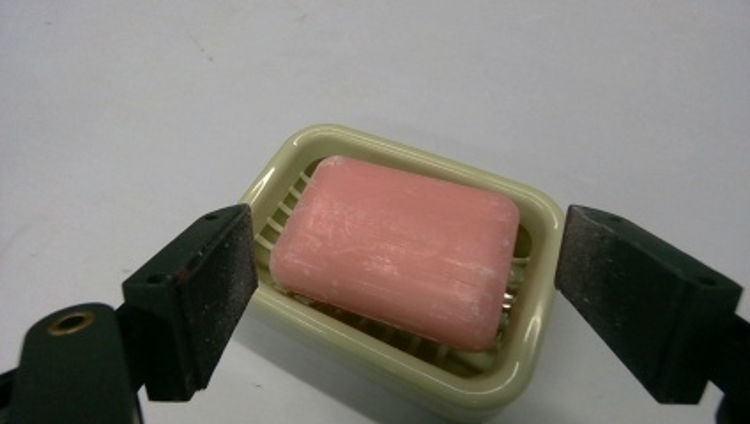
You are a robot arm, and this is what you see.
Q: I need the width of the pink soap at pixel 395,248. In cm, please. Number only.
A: 5.1
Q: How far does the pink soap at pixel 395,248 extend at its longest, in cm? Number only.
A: 7.5
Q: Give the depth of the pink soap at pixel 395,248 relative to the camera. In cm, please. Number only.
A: 12.5
